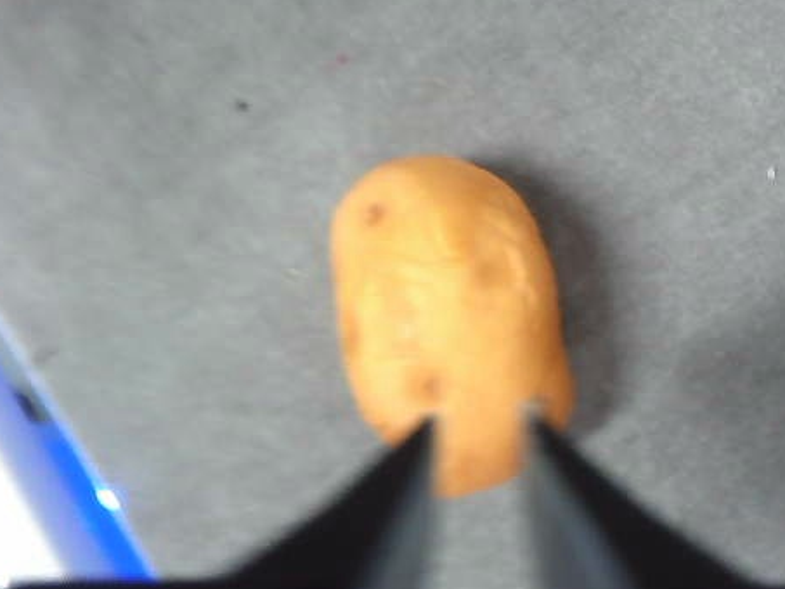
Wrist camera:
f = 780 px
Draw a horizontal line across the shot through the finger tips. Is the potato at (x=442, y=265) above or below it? above
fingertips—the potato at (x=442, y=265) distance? 6.1 cm
